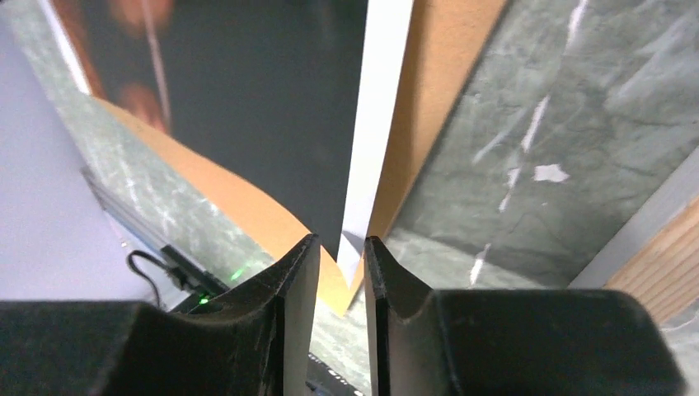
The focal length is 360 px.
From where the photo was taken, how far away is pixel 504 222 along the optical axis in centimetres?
12.3

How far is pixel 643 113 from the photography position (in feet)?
0.273

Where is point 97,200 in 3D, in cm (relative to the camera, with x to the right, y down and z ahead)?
(-39.2, 0.6, 53.8)

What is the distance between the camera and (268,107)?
0.166m

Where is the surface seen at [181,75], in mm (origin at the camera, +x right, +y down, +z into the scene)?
(-97, -67, 198)

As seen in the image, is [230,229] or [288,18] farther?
[230,229]

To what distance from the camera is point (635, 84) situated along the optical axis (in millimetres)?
81

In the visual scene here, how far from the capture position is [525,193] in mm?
112

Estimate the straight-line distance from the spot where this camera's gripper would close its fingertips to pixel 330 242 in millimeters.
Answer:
45

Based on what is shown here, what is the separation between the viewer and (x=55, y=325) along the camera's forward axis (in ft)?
0.104

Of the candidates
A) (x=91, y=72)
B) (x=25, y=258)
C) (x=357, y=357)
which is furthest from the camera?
(x=25, y=258)

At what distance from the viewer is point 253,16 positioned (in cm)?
14.1

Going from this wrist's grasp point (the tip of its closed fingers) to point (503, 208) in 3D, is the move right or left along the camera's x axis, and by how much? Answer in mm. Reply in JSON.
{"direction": "right", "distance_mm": 55}

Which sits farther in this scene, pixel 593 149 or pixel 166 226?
pixel 166 226

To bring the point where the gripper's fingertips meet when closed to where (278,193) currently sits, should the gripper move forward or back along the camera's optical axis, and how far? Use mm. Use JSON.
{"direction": "forward", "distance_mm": 52}

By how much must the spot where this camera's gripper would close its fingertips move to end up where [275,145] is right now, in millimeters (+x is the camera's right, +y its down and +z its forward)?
(-34, -44, 29)

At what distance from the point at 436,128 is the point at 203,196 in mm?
222

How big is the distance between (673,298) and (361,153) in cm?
10.1

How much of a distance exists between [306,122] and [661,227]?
12.3 centimetres

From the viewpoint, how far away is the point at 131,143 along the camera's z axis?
0.320 meters

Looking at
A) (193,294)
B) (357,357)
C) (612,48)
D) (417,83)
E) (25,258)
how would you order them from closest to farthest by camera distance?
(612,48), (417,83), (357,357), (193,294), (25,258)

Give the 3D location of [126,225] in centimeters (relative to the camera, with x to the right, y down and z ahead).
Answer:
(-33.2, 4.2, 51.3)

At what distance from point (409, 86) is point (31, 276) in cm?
64.2

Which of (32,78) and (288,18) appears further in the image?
(32,78)

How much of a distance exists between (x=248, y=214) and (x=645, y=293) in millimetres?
211

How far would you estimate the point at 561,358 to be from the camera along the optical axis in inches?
1.18

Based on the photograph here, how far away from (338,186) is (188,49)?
106 mm
